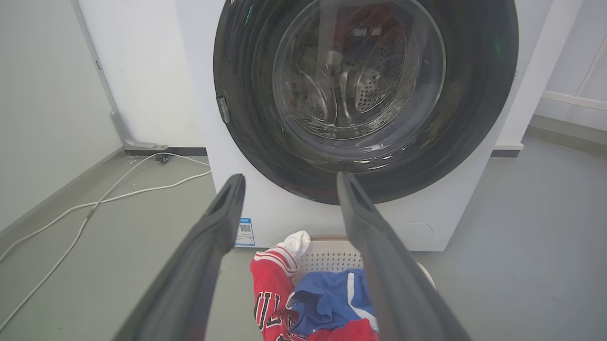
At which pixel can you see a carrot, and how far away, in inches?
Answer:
Not visible.
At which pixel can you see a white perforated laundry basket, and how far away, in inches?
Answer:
(326, 257), 22.3 inches
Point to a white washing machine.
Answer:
(199, 70)
